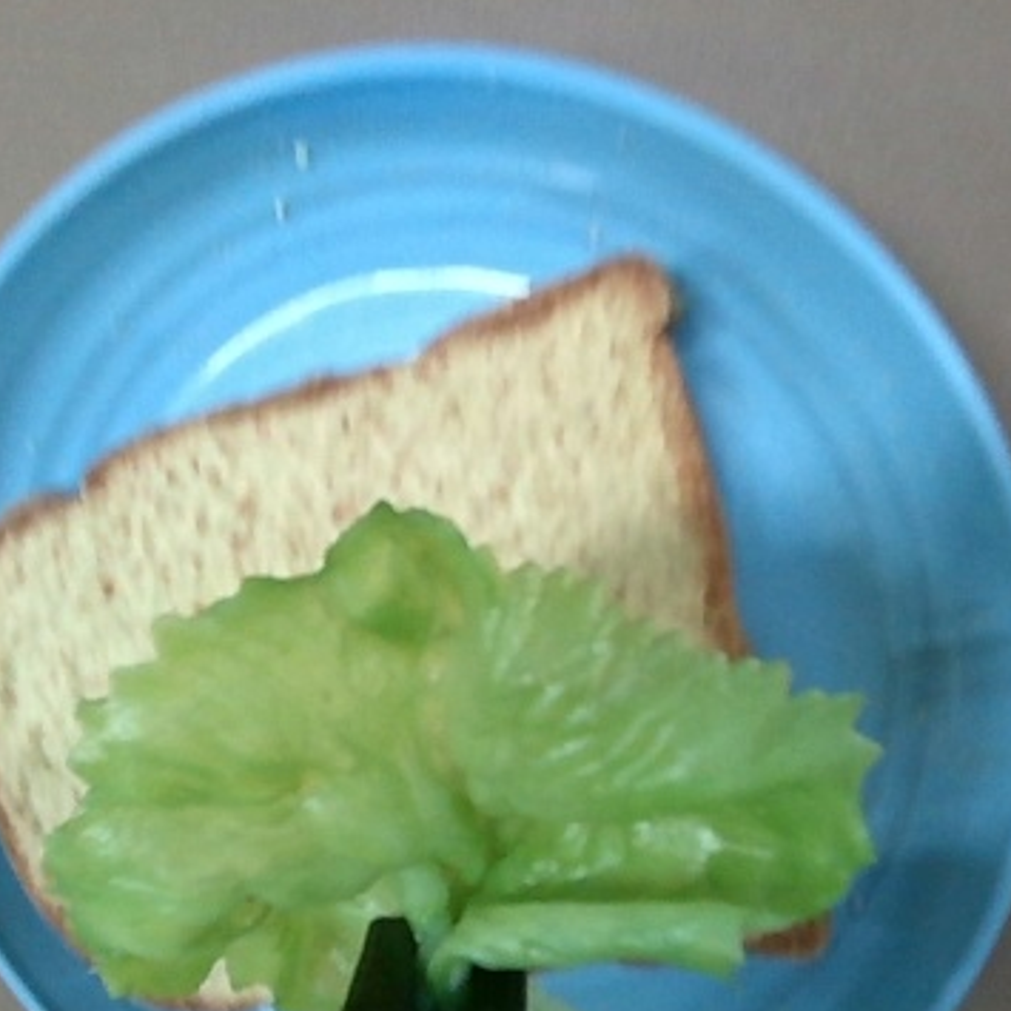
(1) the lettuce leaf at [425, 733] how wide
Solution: 58 millimeters
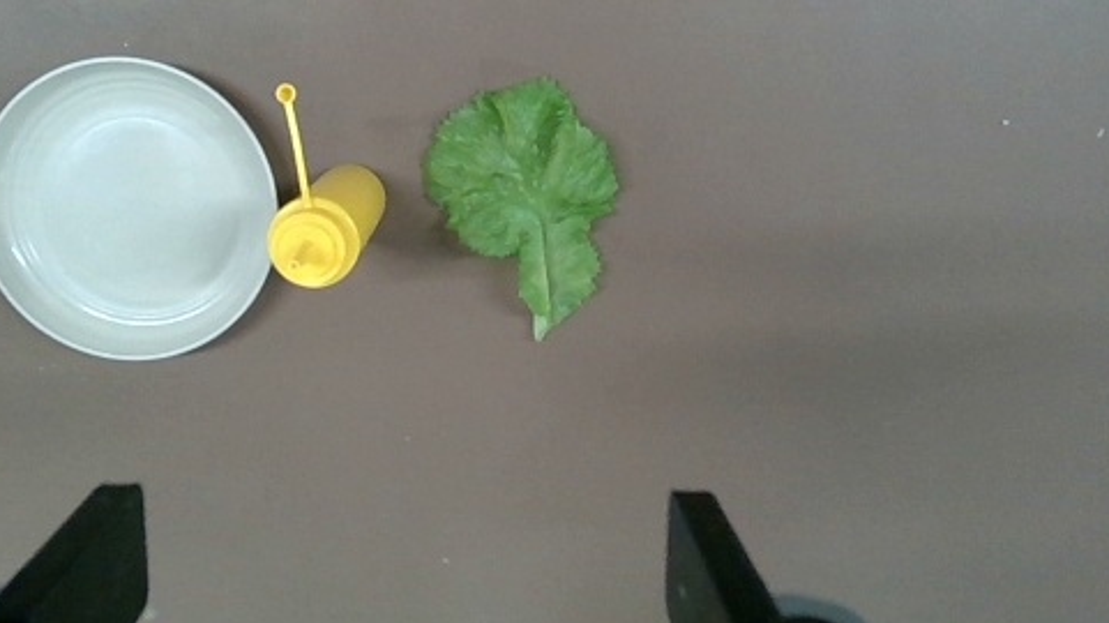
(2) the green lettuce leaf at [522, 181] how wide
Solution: 109 millimeters
